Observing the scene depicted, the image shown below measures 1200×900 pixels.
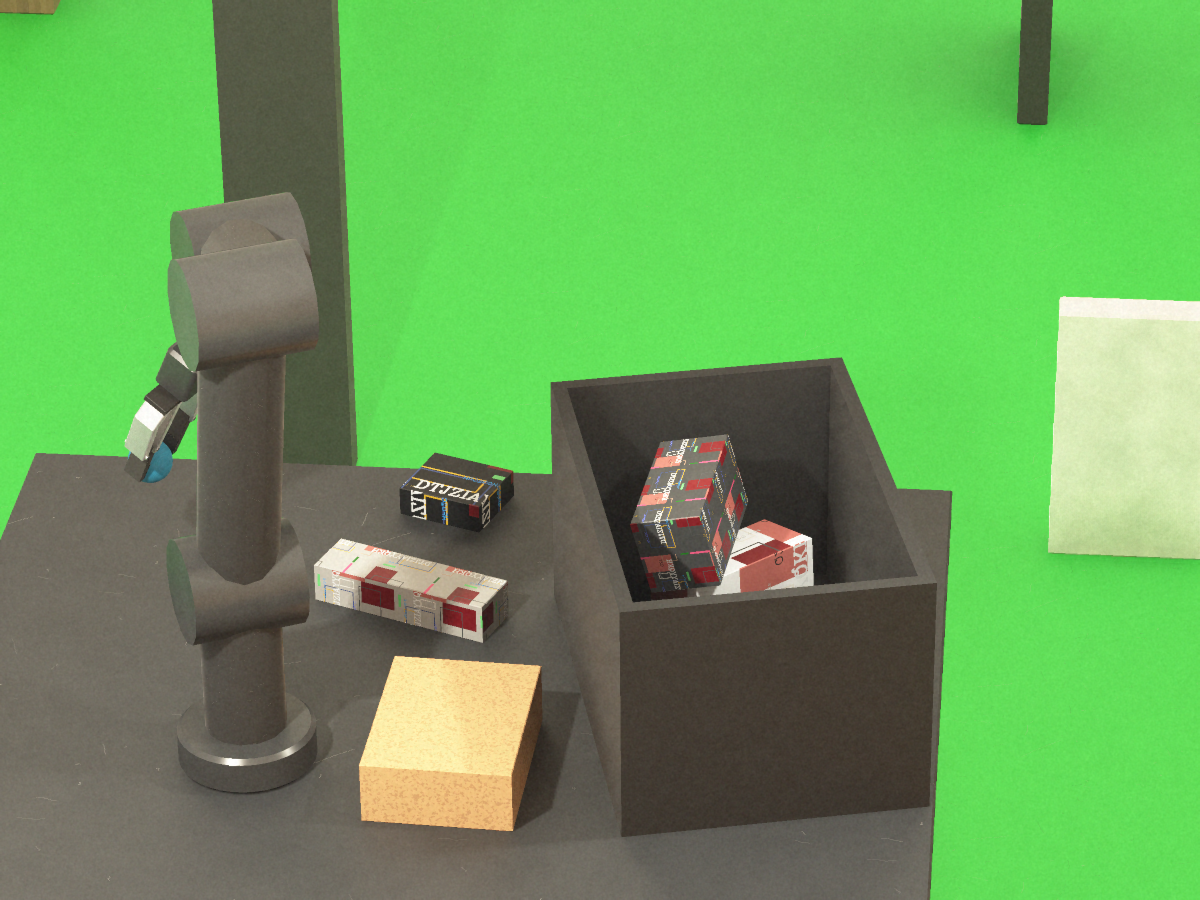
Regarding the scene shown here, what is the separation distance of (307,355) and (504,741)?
6.155 ft

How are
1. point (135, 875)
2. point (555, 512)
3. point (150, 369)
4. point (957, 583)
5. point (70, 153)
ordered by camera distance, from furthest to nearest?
1. point (70, 153)
2. point (150, 369)
3. point (957, 583)
4. point (555, 512)
5. point (135, 875)

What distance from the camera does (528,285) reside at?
6016mm

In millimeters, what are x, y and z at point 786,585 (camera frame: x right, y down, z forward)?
(162, 118, 3836)

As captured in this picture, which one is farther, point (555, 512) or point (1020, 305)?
point (1020, 305)

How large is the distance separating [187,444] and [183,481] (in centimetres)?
151.0

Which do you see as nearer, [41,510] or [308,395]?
[41,510]

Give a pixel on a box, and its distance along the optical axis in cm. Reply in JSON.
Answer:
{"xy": [689, 513], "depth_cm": 372.5}

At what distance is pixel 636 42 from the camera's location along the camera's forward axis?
21.926 feet

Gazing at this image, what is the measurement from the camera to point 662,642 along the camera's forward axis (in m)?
3.556

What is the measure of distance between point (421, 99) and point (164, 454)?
8.774 feet

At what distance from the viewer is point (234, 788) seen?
145.66 inches

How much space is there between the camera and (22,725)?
12.461 feet

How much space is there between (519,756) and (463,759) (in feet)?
0.164

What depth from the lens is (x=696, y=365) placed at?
19.091 ft

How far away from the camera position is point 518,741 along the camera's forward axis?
3.669 meters

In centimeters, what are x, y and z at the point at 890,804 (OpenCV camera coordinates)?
(24.2, 29.5, 367.3)

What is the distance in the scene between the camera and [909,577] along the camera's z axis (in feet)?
11.734
